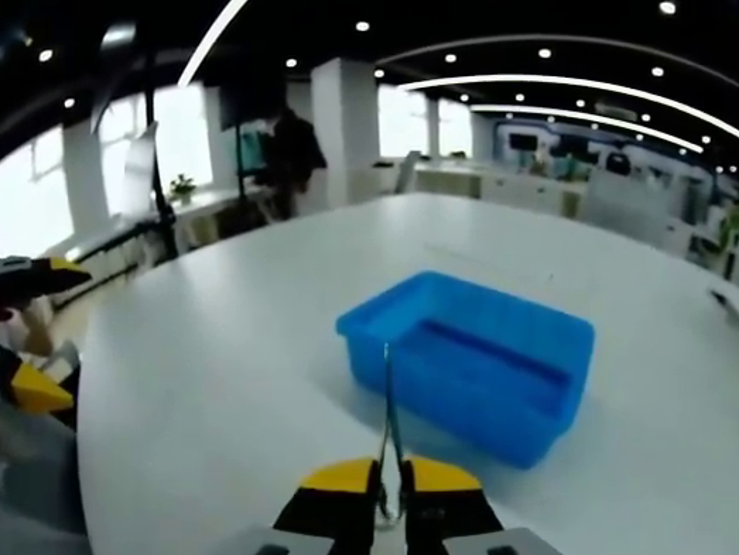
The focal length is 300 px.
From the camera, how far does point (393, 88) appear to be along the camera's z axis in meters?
4.697

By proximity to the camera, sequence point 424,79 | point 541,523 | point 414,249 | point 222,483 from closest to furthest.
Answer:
point 541,523 → point 222,483 → point 414,249 → point 424,79

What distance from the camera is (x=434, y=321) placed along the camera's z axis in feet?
0.948

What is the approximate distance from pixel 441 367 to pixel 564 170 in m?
5.323

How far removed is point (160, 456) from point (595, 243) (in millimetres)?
836

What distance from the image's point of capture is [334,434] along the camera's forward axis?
184 mm

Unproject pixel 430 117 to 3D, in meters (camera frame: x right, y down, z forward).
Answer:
(1.157, -3.263, 5.370)

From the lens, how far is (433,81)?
177.38 inches

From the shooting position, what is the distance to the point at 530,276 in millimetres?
404

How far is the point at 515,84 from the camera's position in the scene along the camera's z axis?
4.133 meters

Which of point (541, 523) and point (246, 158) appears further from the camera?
point (246, 158)

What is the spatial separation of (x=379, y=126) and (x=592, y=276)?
4.647 metres

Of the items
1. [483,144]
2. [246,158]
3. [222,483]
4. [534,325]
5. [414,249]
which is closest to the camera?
[222,483]

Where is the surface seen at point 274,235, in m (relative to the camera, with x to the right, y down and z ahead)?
(-0.227, -0.105, 0.692)

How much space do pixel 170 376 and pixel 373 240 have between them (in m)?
0.433

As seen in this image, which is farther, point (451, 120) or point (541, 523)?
point (451, 120)

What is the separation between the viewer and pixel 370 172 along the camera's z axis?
4009mm

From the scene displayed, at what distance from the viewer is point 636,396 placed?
0.557 ft

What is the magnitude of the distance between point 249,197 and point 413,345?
6.831 ft

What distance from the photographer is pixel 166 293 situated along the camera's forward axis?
44.0 cm

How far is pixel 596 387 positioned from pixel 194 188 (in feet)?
11.311

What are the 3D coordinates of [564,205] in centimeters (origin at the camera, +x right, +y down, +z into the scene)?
(166.7, -68.0, 216.1)

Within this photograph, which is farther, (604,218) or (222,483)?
(604,218)
